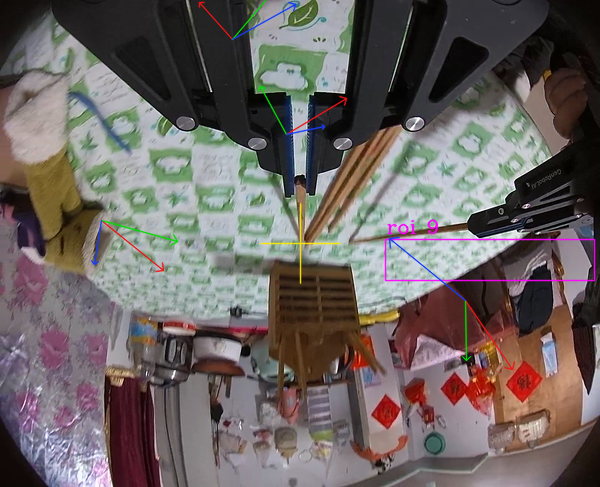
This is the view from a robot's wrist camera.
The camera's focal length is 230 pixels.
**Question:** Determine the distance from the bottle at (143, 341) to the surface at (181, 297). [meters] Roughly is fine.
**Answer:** 0.33 metres.

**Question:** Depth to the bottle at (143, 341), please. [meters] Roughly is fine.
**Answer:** 0.62 metres.

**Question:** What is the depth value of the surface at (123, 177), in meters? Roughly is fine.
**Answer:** 0.18 metres.

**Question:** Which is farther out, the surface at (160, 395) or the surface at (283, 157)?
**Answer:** The surface at (160, 395).

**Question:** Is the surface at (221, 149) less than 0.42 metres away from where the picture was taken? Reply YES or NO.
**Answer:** YES.

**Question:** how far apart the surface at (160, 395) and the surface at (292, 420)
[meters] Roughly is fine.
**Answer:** 1.24 metres.

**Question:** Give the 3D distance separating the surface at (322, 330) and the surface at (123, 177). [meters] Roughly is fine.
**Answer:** 0.34 metres.

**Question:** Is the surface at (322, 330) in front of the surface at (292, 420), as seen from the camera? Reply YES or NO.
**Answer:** YES.

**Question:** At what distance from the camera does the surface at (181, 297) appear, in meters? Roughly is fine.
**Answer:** 0.51 metres.

